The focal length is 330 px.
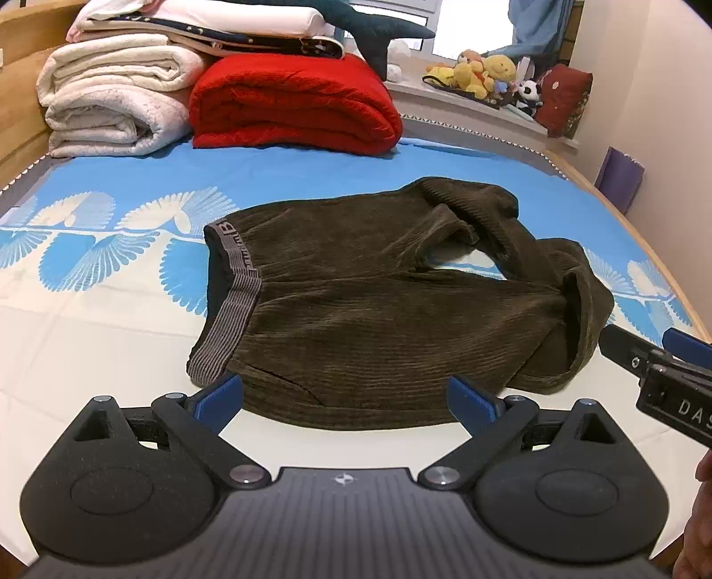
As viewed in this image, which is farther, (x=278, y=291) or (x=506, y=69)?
(x=506, y=69)

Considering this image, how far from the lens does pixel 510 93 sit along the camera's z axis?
125.9cm

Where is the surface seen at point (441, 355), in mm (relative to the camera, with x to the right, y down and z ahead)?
(111, 70, 380)

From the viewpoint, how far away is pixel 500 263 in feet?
1.837

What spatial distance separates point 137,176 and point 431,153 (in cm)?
86.0

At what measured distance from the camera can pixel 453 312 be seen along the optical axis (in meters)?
0.454

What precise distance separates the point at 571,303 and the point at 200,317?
566 mm

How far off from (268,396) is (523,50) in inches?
78.88

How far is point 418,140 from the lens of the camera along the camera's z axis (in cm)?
100.0

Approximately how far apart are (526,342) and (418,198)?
16.03 inches

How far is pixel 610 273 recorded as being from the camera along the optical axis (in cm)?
63.5

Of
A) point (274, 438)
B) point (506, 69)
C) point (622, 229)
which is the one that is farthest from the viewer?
point (506, 69)

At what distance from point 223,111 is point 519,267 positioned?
799mm

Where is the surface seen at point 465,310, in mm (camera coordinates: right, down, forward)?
(170, 20, 459)

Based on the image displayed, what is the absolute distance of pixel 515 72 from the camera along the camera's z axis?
117.9 centimetres

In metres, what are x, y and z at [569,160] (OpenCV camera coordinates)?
(1.099, -0.677, 1.268)

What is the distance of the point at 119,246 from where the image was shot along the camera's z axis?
1.576 feet

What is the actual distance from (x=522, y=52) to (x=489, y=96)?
1.522 ft

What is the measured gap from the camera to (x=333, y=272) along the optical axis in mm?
479

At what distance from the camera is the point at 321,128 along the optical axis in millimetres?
798

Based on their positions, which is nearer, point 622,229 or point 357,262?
point 357,262

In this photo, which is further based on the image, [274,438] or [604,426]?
[274,438]

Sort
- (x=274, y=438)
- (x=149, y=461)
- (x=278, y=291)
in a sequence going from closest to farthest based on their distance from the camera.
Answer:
(x=149, y=461)
(x=274, y=438)
(x=278, y=291)
